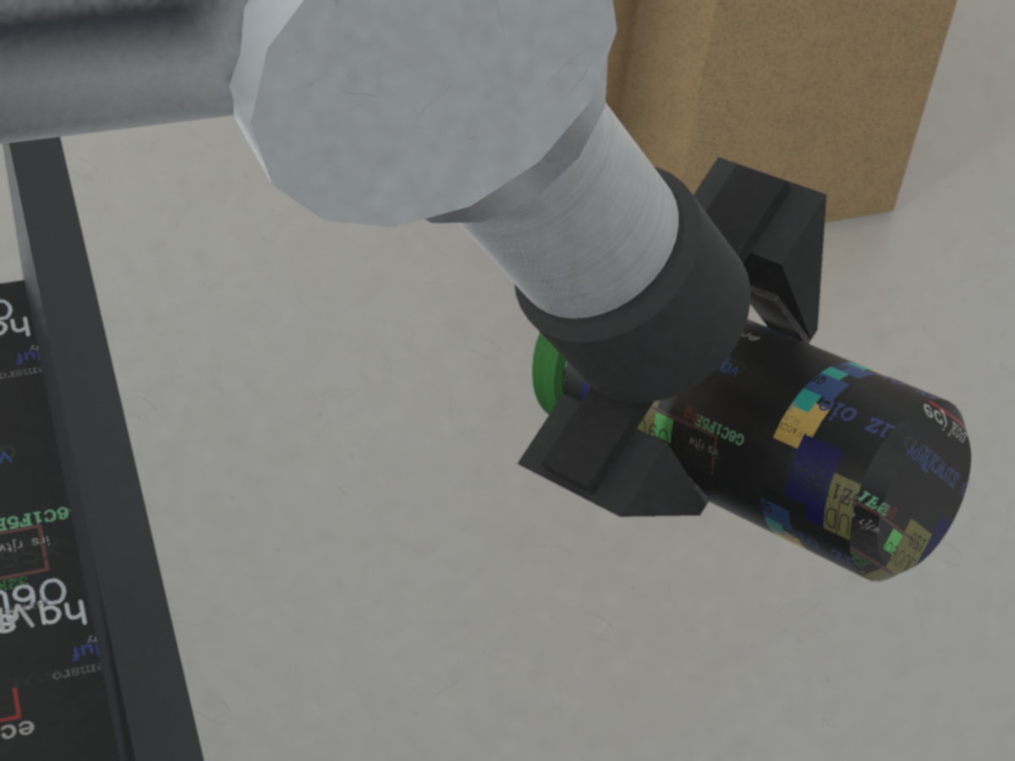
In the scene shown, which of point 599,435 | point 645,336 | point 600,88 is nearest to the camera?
point 600,88

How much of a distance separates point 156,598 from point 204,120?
1.62 metres

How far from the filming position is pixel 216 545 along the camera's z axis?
5.966ft

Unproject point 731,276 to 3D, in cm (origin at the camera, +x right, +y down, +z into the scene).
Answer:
(6.7, -3.1, 59.3)

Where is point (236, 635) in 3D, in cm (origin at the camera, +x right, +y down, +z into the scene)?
(-24.2, 22.7, 175.5)

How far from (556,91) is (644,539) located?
1.41 m

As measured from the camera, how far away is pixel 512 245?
54.2 centimetres

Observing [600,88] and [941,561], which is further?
[941,561]

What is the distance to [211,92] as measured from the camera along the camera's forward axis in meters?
0.44

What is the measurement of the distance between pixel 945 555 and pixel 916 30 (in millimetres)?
530

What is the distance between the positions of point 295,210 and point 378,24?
5.591 feet

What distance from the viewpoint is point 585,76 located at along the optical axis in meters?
0.47

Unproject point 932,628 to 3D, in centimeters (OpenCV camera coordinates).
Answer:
(39.2, 22.9, 181.6)

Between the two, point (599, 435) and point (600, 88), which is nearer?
point (600, 88)

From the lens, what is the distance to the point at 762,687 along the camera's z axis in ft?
5.77

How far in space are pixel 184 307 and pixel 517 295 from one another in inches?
57.39

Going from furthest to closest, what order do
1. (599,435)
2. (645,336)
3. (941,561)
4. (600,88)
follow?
1. (941,561)
2. (599,435)
3. (645,336)
4. (600,88)

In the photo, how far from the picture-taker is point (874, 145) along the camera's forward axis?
82.45 inches

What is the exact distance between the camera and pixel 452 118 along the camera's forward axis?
0.46 metres

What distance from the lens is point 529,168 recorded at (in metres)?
0.50

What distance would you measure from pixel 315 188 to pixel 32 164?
0.34 metres

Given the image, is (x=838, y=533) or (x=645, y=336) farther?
(x=838, y=533)

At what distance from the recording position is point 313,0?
419mm
